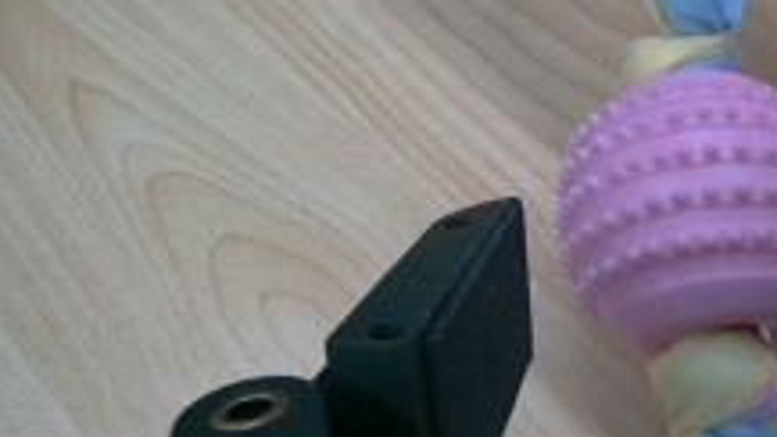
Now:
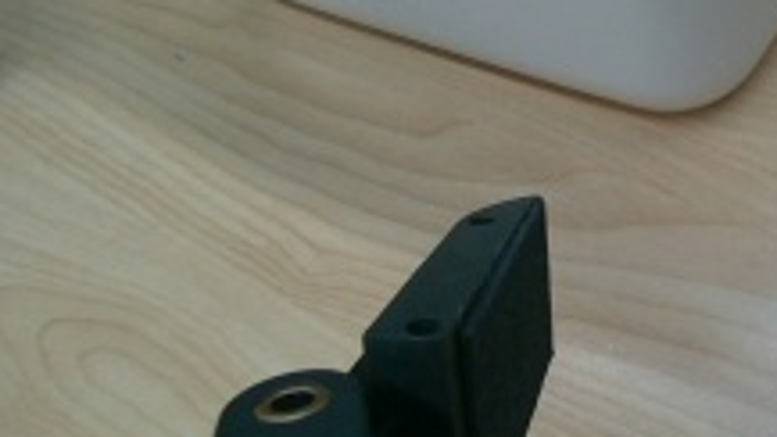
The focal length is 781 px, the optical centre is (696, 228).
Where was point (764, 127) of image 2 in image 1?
out of view
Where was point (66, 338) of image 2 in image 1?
[244, 265]
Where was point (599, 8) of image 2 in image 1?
out of view
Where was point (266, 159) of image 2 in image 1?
[516, 71]
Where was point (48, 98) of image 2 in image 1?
out of view
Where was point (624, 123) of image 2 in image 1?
out of view
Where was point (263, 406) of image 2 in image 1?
on the gripper
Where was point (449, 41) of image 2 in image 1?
out of view
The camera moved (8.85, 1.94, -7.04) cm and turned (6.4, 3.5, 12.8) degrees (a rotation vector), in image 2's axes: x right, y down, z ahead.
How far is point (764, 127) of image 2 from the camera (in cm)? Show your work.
Match in image 1: out of view, so can't triangulate
Depth by eye ≈ 26.7 cm
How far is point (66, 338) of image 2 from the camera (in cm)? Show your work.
Match in image 1: (244, 265)
Lens distortion: too large to triangulate
Depth by eye ≈ 24.8 cm
